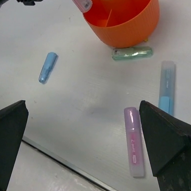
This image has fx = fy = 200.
Please say if the orange organiser at pixel 126,25 is on the left or right of the tool.
Answer:
right
Please say if the green marker at pixel 132,52 is on the left or right of the tool.
Answer:
right
Report the depth value at the orange organiser at pixel 126,25.
Answer:
roughly 13.7 inches
How far should I advance the hand so its fingertips are level with the green marker at pixel 132,52?
Answer:
roughly 9.1 inches
